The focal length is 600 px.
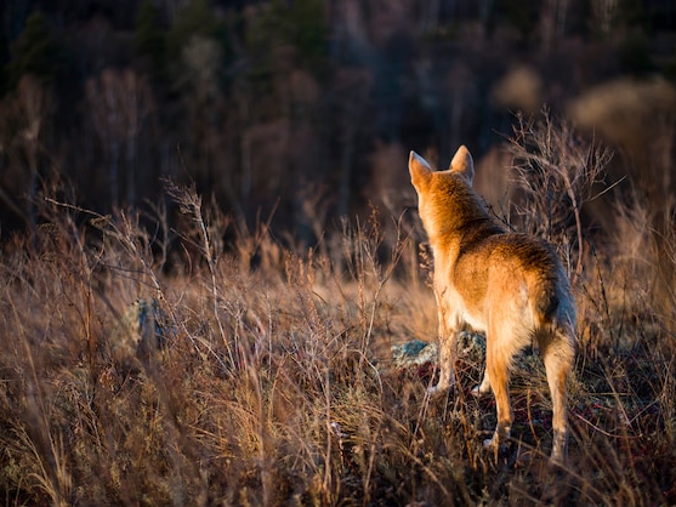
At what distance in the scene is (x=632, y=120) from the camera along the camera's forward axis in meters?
22.9

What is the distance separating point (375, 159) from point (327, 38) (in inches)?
656

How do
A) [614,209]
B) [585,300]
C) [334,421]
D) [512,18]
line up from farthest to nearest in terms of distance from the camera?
1. [512,18]
2. [614,209]
3. [585,300]
4. [334,421]

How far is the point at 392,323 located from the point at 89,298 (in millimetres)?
3312

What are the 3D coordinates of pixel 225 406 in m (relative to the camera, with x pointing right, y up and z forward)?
(-0.75, -1.02, 3.99)

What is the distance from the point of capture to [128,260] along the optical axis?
21.4ft

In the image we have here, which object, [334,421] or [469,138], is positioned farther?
[469,138]

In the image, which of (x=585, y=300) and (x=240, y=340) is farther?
(x=585, y=300)

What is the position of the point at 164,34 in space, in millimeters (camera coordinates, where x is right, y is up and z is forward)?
(-14104, 17808, 49067)

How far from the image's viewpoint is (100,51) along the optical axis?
4511 centimetres

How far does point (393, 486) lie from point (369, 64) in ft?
191

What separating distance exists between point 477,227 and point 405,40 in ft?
198

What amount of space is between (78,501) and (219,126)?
1745 inches

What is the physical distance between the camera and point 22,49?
38948 mm

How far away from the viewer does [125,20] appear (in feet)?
202

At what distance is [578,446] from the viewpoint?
3.77 m

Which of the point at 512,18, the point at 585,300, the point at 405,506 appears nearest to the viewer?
the point at 405,506

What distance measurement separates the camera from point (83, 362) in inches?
183

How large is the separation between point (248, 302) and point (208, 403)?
1.06 metres

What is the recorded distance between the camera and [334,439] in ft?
12.1

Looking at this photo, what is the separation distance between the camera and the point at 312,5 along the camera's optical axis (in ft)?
175

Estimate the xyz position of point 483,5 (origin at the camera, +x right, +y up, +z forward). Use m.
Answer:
(15.97, 27.20, 65.76)

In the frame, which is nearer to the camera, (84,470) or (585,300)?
(84,470)
